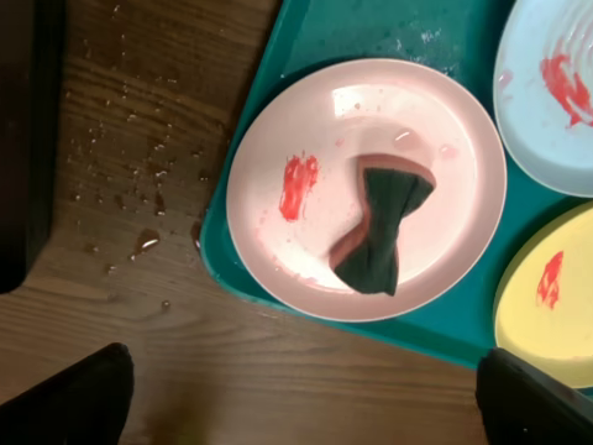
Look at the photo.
1. Which way should the gripper move sideways to back away from the sponge, left or right, from the camera's view?
left
2. Is the strip of image to the left of the sponge narrower than the strip to its right?
no
